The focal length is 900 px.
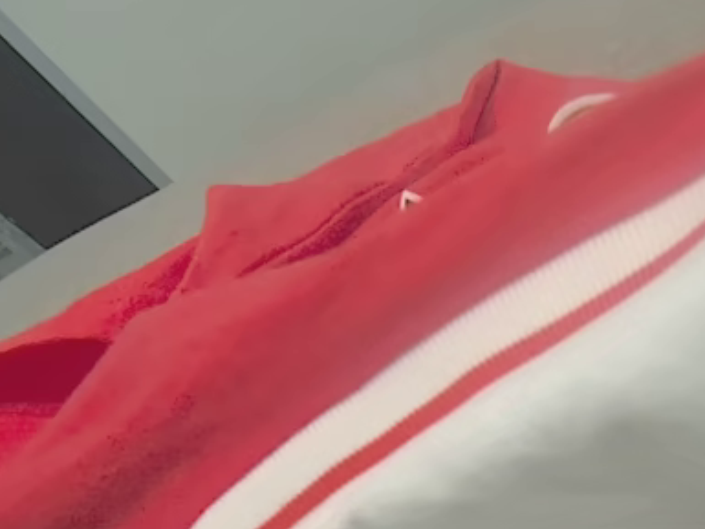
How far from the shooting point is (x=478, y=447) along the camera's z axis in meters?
0.11

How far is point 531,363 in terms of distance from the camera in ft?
0.35

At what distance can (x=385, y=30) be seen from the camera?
2.416 feet

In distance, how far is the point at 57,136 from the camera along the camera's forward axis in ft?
4.37

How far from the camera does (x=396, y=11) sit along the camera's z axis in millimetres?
721

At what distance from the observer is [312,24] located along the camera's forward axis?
2.448ft

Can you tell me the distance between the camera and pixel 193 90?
0.81m

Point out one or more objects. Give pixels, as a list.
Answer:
- white sleeve [645,476]

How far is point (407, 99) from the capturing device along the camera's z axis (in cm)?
40.2
